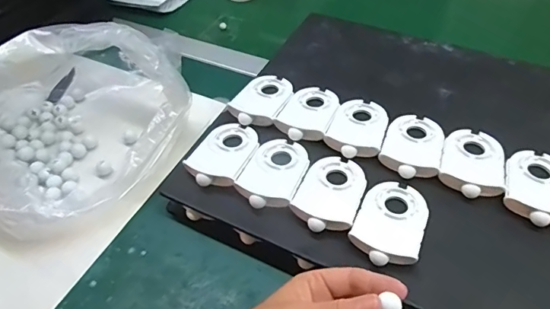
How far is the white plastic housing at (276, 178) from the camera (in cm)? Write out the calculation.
Opposite edges: (298, 143), (253, 208)
Actual span ≈ 7.9 cm
Span in pixels = sqrt((298 - 253)^2 + (208 - 143)^2) = 79 px
Focal length ≈ 440 px
Depth = focal length * actual span / span in pixels = 440 * 7.9 / 79 = 44.0 cm
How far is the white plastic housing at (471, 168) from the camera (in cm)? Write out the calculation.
Opposite edges: (470, 129), (470, 199)
Actual span ≈ 6.9 cm
Span in pixels = 199 - 129 = 70 px
Depth = focal length * actual span / span in pixels = 440 * 6.9 / 70 = 43.4 cm
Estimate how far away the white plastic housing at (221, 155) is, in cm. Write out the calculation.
Opposite edges: (250, 126), (198, 184)
Actual span ≈ 8.1 cm
Span in pixels = sqrt((250 - 198)^2 + (184 - 126)^2) = 78 px
Depth = focal length * actual span / span in pixels = 440 * 8.1 / 78 = 45.7 cm
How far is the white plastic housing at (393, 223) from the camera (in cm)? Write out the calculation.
Opposite edges: (384, 182), (384, 266)
Actual span ≈ 7.5 cm
Span in pixels = 266 - 182 = 84 px
Depth = focal length * actual span / span in pixels = 440 * 7.5 / 84 = 39.3 cm
